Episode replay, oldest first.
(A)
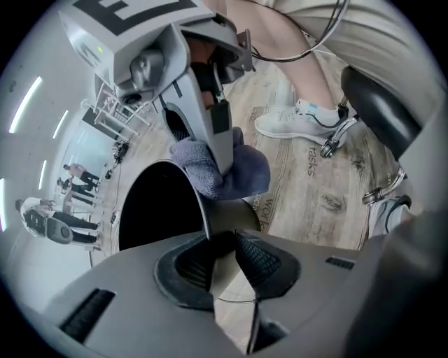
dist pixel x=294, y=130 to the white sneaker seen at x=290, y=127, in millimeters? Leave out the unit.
21
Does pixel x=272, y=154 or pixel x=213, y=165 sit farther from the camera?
pixel x=272, y=154
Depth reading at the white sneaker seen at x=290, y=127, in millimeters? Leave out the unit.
280
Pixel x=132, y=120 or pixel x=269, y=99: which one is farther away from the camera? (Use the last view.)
pixel x=132, y=120
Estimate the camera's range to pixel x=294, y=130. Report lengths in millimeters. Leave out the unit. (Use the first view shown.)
288
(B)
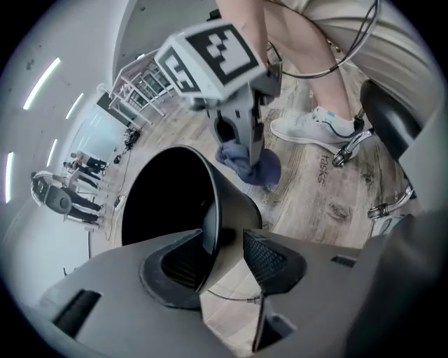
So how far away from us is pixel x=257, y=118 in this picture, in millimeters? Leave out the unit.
123
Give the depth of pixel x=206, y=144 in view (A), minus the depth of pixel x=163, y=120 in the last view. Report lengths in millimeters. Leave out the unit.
-973
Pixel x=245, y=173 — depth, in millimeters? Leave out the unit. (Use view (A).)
120
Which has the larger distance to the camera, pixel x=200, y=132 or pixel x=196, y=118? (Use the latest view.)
pixel x=196, y=118
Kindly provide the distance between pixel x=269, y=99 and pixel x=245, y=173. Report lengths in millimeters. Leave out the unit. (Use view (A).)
531
